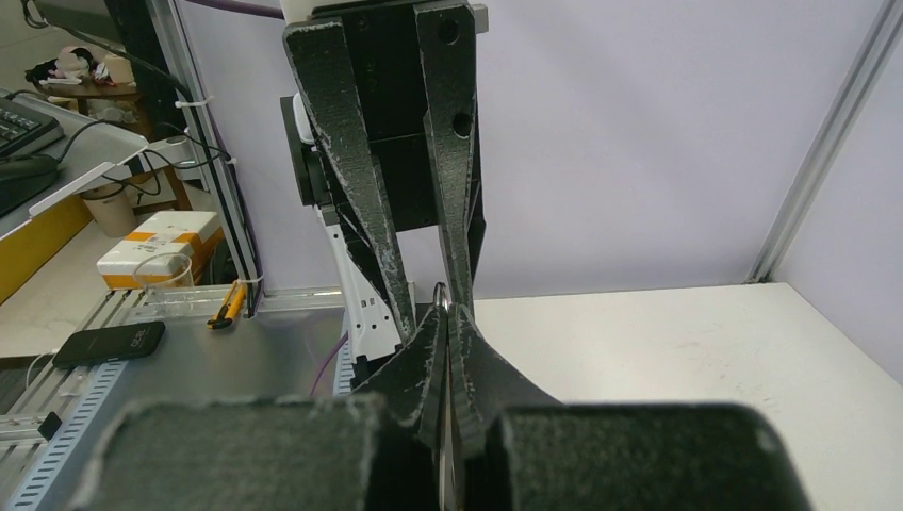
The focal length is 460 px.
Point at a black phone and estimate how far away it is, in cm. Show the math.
Location: (117, 343)
Opposite edges: (58, 351), (160, 338)
Apparent span = sqrt((160 - 58)^2 + (351 - 338)^2) = 103 px
Actual span ≈ 16.0 cm
Distance from the camera = focal length * actual span / apparent span = 460 * 16.0 / 103 = 71.5 cm
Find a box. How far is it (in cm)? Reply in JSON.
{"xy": [177, 231], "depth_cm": 128.4}
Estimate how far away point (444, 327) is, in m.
0.121
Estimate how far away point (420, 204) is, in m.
0.210
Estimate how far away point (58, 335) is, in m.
1.847
